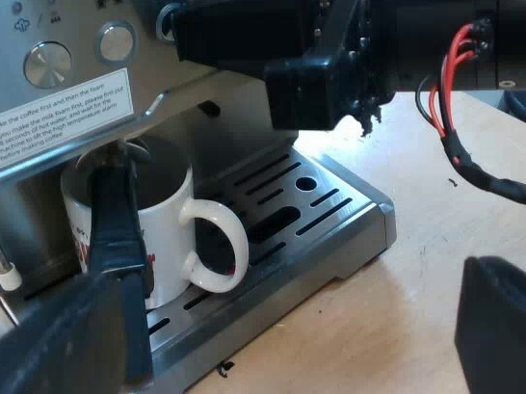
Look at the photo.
If the white mug were picked up and set down at the knob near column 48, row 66, it would have traveled across the image to the left.
Since the white mug won't move, the white instruction label must go to the right in the image to meet it.
The knob is the target; the vertical direction the white instruction label needs to travel in the image is up.
